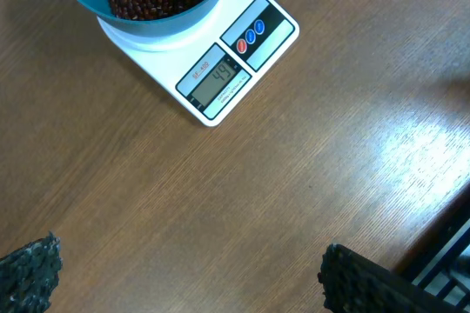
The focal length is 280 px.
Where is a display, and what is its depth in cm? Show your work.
Position in the image: (221, 75)
Endpoints: (197, 100), (229, 66)
Span in pixels = √((229 − 197)² + (100 − 66)²) = 47 px
Physical span ≈ 5.1 cm
Distance from the camera = focal length × physical span ÷ span in pixels = 280 × 5.1 ÷ 47 = 30.4 cm
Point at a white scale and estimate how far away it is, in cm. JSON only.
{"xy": [207, 62], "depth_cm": 30.9}
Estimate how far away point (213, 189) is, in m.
0.32
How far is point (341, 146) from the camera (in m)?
0.32
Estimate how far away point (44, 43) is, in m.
0.34
